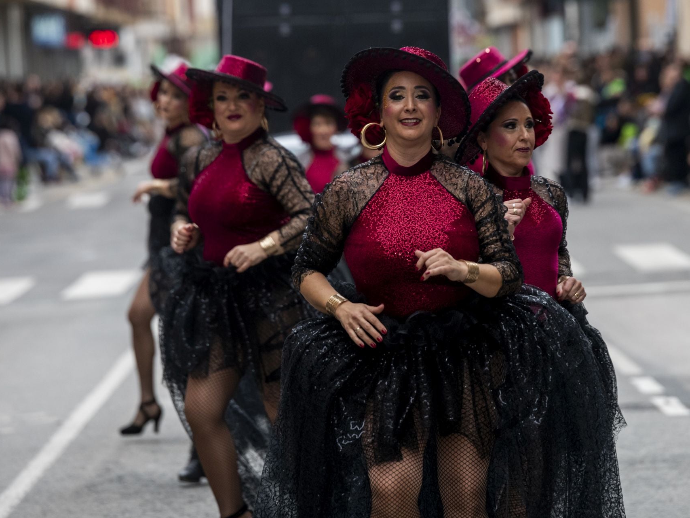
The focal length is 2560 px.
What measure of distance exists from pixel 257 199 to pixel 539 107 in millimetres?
1972

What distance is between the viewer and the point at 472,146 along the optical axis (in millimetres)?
8905

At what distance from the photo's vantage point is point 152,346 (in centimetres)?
1492

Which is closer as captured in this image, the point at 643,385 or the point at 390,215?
the point at 390,215

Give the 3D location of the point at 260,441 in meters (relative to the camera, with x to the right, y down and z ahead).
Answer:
(-0.38, 0.82, 11.57)

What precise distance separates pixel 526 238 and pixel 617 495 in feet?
3.34

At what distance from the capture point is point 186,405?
34.8 feet

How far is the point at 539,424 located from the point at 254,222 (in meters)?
2.99

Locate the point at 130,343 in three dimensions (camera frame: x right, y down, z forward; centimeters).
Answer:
(-185, 73, 2208)

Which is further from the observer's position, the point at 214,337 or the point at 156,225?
the point at 156,225

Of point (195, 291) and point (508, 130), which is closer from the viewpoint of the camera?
point (508, 130)

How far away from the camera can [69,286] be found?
29.8 m

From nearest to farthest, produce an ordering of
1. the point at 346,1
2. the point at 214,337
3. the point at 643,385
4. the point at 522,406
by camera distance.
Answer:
the point at 522,406, the point at 214,337, the point at 643,385, the point at 346,1

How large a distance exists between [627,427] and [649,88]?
116ft

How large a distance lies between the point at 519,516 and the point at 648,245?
76.0ft

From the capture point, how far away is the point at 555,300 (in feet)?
28.0

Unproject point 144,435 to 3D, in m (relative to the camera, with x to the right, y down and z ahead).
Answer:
(-1.22, 1.07, 15.54)

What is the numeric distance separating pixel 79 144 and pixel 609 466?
6203cm

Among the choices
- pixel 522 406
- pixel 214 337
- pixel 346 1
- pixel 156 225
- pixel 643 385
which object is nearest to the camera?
pixel 522 406

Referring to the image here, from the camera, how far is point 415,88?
8.13 meters

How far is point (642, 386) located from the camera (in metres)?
16.9

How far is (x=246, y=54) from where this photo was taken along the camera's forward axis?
28.7 m

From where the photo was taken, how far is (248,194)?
10.6 meters
